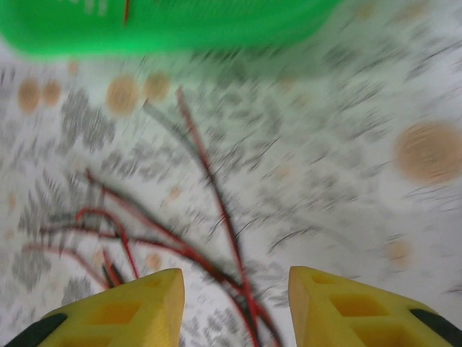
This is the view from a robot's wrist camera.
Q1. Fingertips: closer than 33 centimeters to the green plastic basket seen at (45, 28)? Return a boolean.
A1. True

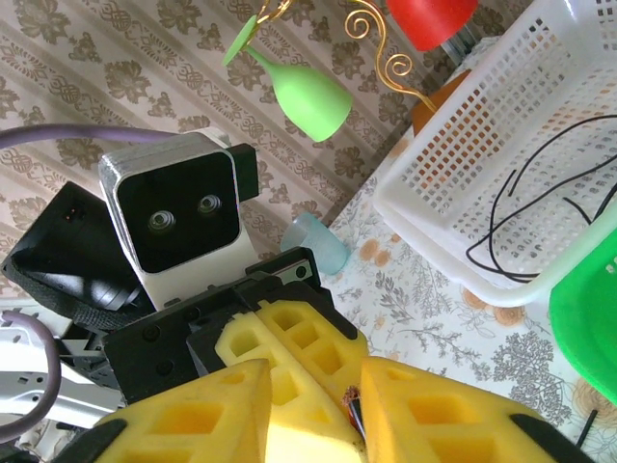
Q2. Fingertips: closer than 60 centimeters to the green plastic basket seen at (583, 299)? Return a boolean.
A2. True

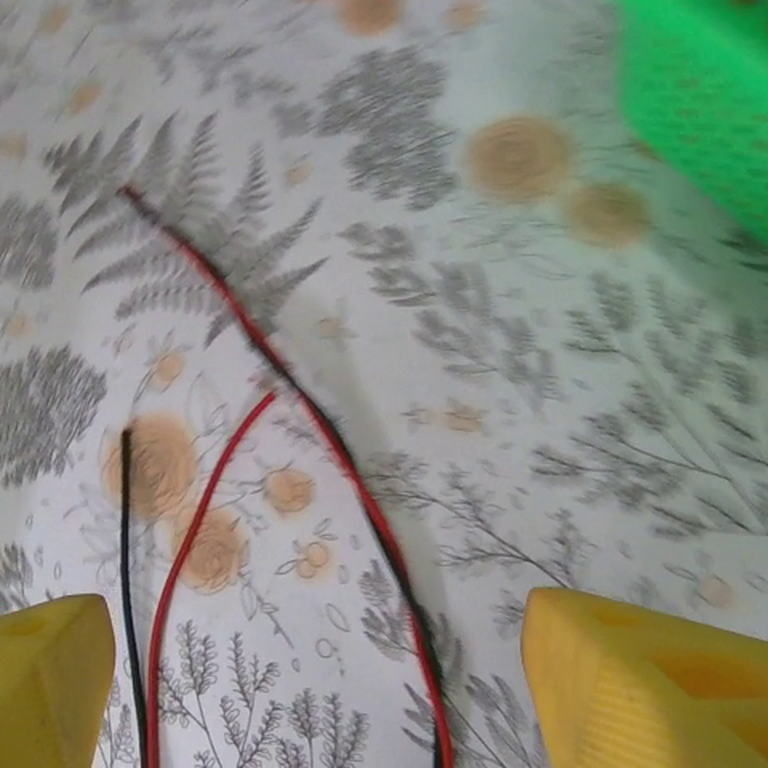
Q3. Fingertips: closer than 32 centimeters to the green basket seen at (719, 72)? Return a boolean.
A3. True

